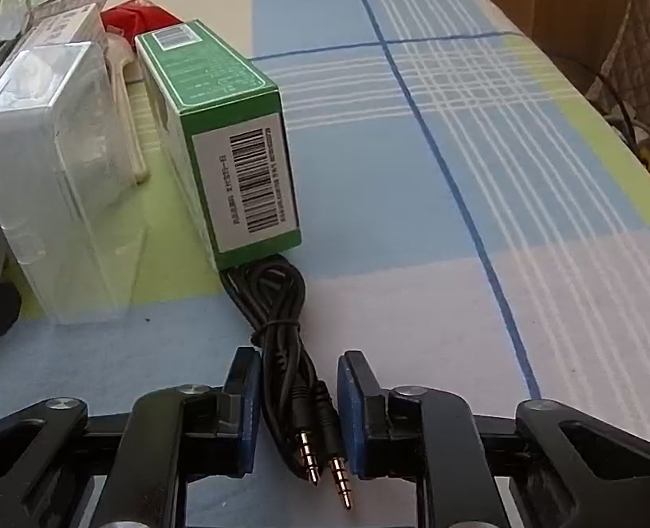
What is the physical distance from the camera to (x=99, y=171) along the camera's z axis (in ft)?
0.572

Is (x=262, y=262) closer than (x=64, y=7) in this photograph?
Yes

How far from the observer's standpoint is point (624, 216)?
0.217m

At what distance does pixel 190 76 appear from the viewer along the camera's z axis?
0.159 meters

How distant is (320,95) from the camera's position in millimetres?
293

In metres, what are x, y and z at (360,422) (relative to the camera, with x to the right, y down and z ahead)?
(0.006, 0.027, 0.099)

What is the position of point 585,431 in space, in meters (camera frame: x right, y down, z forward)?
(0.039, 0.025, 0.080)

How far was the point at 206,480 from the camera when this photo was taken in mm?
150

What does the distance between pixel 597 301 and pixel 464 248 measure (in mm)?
52

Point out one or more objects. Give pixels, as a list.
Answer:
- coiled black audio cable (277,309)

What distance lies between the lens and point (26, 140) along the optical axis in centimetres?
14.3

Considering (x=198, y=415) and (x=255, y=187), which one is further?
(x=255, y=187)

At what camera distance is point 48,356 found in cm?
19.0

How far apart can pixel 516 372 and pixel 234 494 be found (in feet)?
0.297

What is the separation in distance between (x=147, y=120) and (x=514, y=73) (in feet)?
0.644

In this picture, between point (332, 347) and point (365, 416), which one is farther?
point (332, 347)

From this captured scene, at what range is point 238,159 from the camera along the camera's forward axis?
0.156 meters

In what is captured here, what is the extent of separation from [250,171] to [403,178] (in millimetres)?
99
